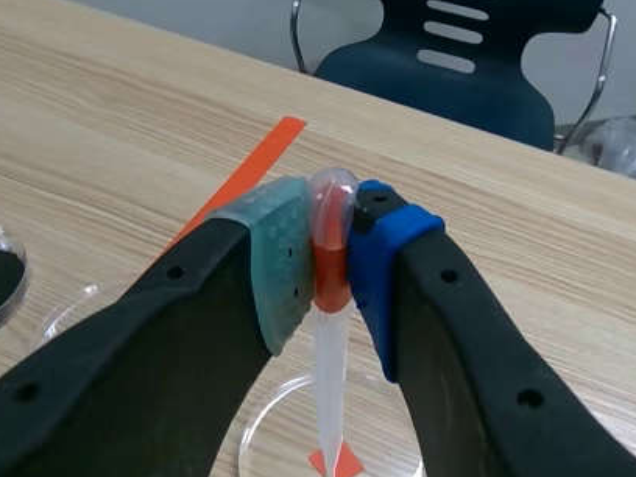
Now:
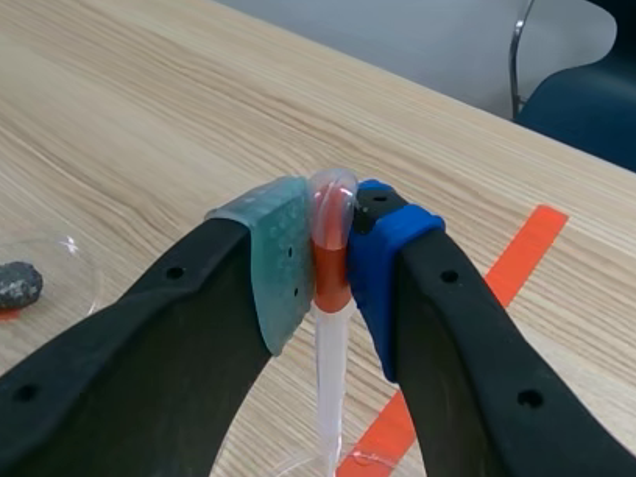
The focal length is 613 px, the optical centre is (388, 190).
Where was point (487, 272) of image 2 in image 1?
[244, 163]
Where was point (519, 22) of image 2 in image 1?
[296, 2]
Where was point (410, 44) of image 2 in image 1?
[204, 31]
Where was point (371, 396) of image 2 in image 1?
[151, 249]
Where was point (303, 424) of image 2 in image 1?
[96, 275]
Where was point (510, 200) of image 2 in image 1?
[264, 115]
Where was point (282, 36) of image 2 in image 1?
[63, 4]
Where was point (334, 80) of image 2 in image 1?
[114, 37]
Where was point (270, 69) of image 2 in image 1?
[53, 30]
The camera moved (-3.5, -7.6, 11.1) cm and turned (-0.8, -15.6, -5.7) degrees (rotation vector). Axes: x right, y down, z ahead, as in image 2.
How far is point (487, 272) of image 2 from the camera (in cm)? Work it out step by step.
Match in image 1: (244, 163)
Lens distortion: small
With the camera's turn undone = (244, 163) rotated by (0.8, 15.6, 5.7) degrees = (417, 150)
Parallax in y = 150 - 272 = -122 px
Pixels from centre = 150 - 190 = -40 px
Depth = (focal length * move down - pixels from centre * move ahead) / parallax = (613 * (-7.6) - (-40) * 11.1) / (-122) = (-4658.8 - (-444)) / (-122) = -4214.8 / (-122) = 34.5 cm
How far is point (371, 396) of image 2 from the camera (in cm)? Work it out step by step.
Match in image 1: (151, 249)
Lens distortion: small
With the camera's turn undone = (151, 249) rotated by (0.8, 15.6, 5.7) degrees = (325, 223)
Parallax in y = 223 - 396 = -173 px
Pixels from centre = 223 - 190 = 33 px
Depth = (focal length * move down - pixels from centre * move ahead) / parallax = (613 * (-7.6) - 33 * 11.1) / (-173) = (-4658.8 - 366.3) / (-173) = -5025.1 / (-173) = 29.0 cm
